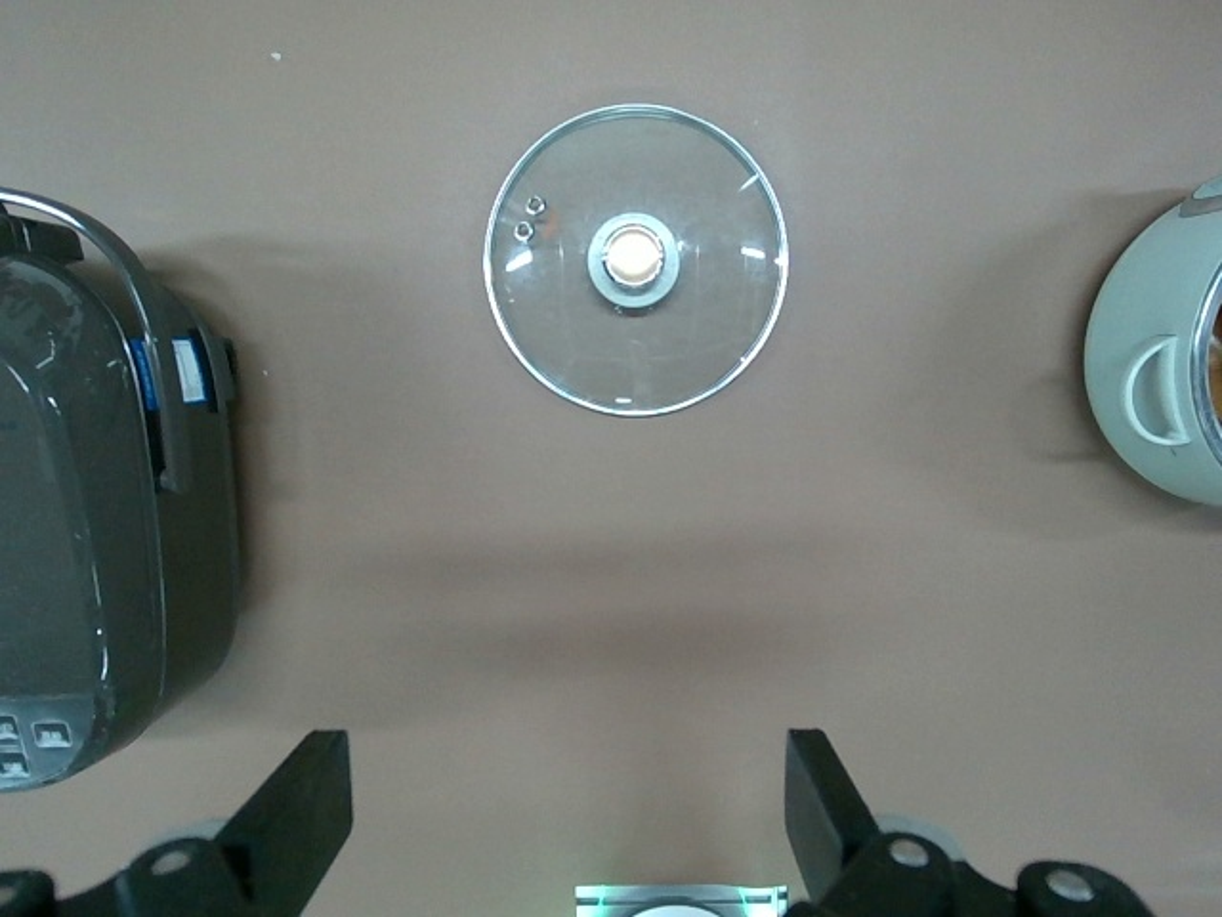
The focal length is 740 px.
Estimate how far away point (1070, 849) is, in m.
0.654
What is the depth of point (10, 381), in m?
0.412
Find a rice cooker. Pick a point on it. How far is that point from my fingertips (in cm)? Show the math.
Where the fingertips would meet: pixel (570, 746), depth ~ 16.4 cm
Rice cooker: pixel (1152, 333), depth ~ 49.4 cm
Ahead = object depth - fingertip depth = 49.4 - 16.4 = 33.0 cm
Right of the fingertips ~ 37.1 cm
Down from the fingertips ~ -15.2 cm
Total distance = sqrt(ahead**2 + right**2 + down**2) = sqrt(33.0**2 + 37.1**2 + (-15.2)**2) = 51.9 cm
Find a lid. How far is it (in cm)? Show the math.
Position in the image: (638, 253)
Edge pixels: (636, 106), (636, 415)
Size in pixels = 415 - 106 = 309 px
True size ~ 24.0 cm
Depth = focal length * true size / size in pixels = 740 * 24.0 / 309 = 57.5 cm
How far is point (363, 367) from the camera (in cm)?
60.3
